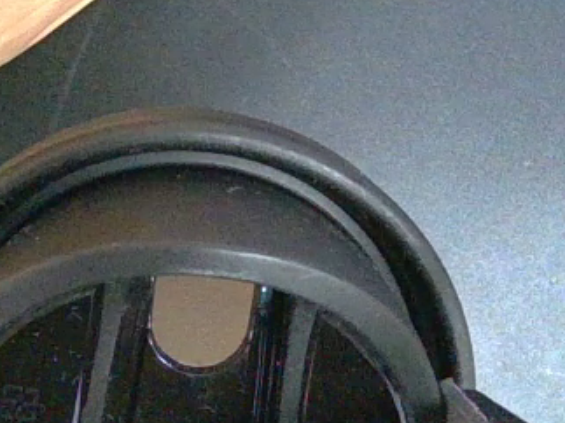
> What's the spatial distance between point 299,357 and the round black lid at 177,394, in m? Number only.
0.018
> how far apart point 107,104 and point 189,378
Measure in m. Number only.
0.150
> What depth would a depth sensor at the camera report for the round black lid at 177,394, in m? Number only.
0.095
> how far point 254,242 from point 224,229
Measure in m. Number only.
0.004
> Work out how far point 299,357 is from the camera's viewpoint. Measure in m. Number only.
0.091
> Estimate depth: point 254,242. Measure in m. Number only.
0.082
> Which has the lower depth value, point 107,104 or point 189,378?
point 189,378
